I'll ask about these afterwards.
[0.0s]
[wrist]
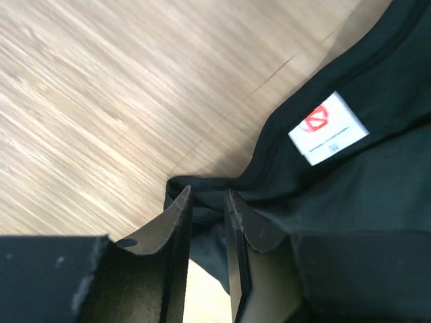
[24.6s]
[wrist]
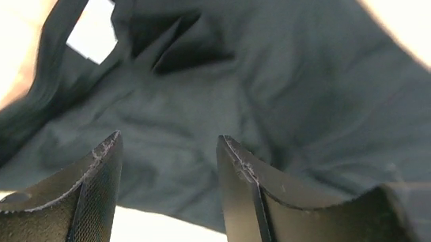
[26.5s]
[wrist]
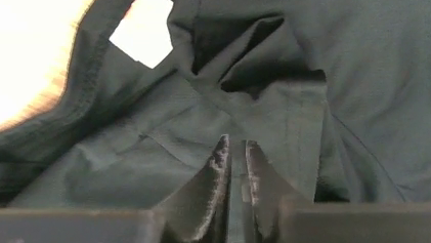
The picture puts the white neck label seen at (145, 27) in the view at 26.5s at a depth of 166 mm.
